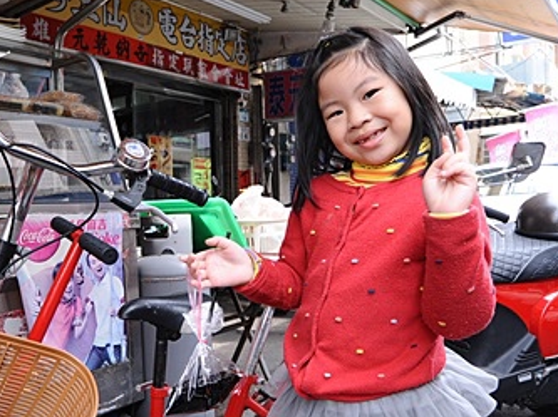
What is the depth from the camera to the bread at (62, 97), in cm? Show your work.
Edge pixels: (34, 96), (85, 98)
True size parallel to the image plane ≈ 30.3 cm
Apparent size = √((85 - 34)² + (98 - 96)²) = 51 px
Focal length ≈ 610 px
Distance from the camera = focal length · true size / apparent size = 610 · 30.3 / 51 = 362.4 cm
